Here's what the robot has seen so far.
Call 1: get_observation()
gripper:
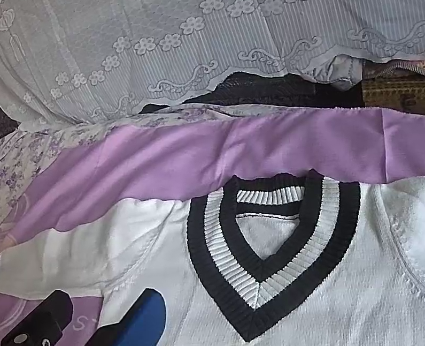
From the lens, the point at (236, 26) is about 60.8 centimetres away.
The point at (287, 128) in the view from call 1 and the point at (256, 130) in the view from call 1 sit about 5.3 centimetres from each other.
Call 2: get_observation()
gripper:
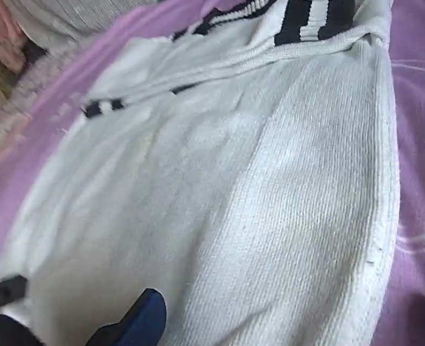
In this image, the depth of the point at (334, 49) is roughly 21.3 centimetres.
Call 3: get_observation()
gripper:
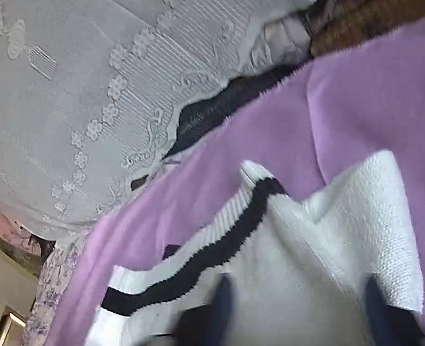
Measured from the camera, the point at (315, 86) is 24.0 centimetres away.
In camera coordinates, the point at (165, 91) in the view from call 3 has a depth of 57.4 centimetres.
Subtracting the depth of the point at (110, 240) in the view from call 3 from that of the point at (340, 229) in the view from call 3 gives -34.3 centimetres.
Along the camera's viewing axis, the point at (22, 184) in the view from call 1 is 68.0 centimetres out.
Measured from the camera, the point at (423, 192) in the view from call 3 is 12.0 centimetres away.
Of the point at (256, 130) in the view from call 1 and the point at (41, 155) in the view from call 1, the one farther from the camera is the point at (41, 155) in the view from call 1.
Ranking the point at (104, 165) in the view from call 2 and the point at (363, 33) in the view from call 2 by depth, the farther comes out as the point at (104, 165) in the view from call 2.
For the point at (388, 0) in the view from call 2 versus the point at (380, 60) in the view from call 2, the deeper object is the point at (388, 0) in the view from call 2.
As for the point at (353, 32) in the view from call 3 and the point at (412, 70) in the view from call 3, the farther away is the point at (353, 32) in the view from call 3.
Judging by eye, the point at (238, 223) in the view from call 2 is 14.1 centimetres from the camera.
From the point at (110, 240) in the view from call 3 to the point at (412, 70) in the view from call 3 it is 46.5 centimetres.
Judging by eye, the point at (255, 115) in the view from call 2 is 19.8 centimetres from the camera.
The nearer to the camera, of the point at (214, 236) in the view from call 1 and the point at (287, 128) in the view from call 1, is the point at (214, 236) in the view from call 1.
